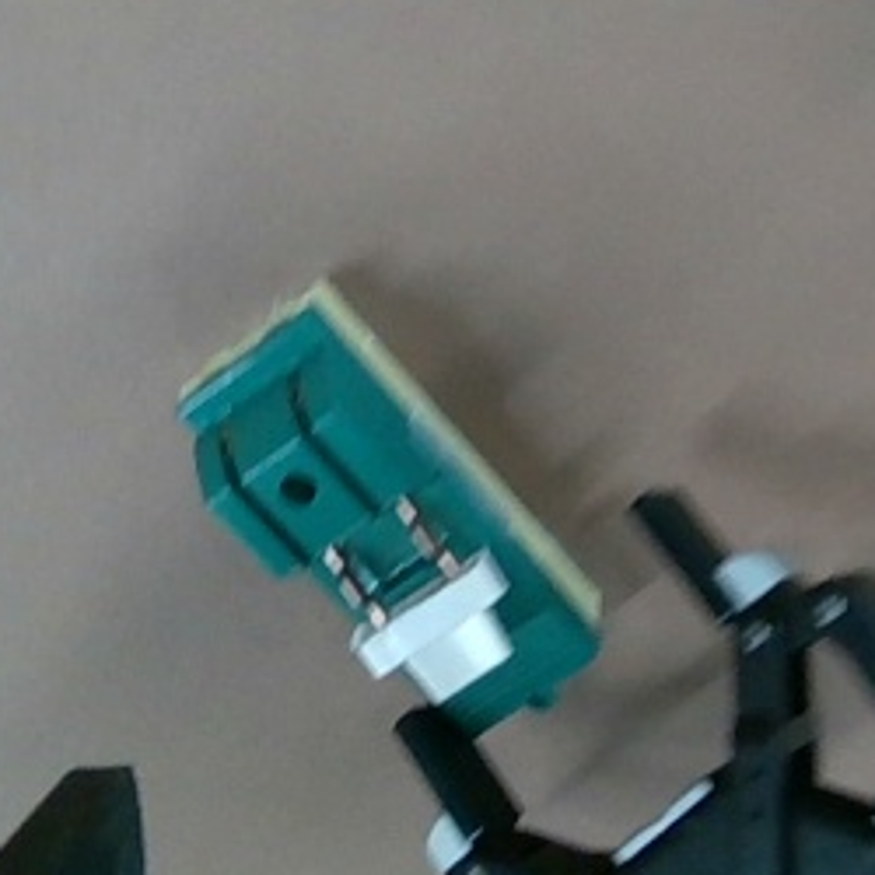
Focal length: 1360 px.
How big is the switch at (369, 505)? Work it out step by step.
Real size: about 12.0 cm
Opposite edges: (231, 351), (543, 701)
Size in pixels = sqrt((543 - 231)^2 + (701 - 351)^2) = 469 px
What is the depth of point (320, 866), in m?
0.402
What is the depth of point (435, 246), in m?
0.341
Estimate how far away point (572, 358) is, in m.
0.352
